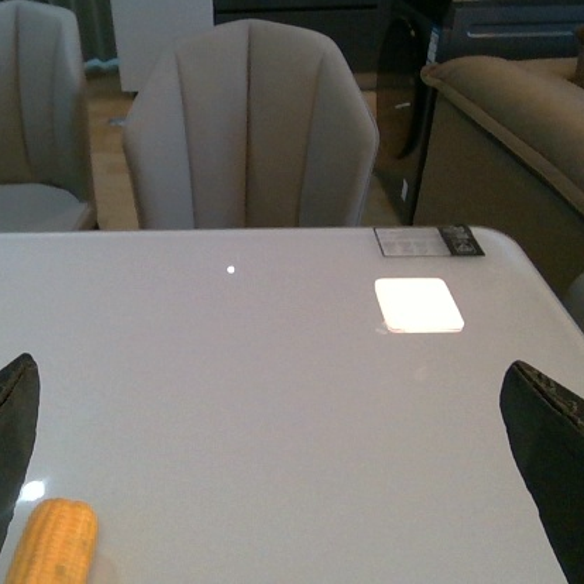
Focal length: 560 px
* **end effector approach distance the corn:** 150 millimetres
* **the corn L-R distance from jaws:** 122 millimetres to the left
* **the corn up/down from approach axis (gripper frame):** 293 millimetres down
